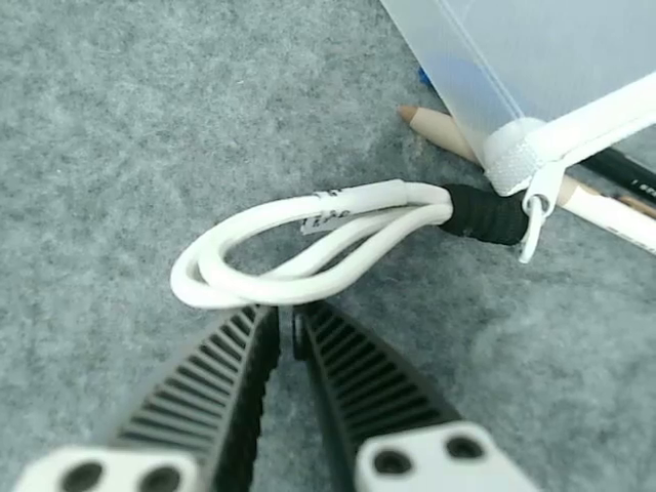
Given the black sleeve near (487, 214) and the surface at (271, 321), return the one closer to the camera.
the surface at (271, 321)
how far away is the surface at (364, 279) from the camera in this shot
(Unit: mm) No need to be exact.
145mm
Range to the surface at (288, 51)? (Unit: mm) No need to be exact.
161mm
am i right that the surface at (233, 305) is further from camera than the surface at (31, 285)
Write 1 for yes and 0 for no.
0
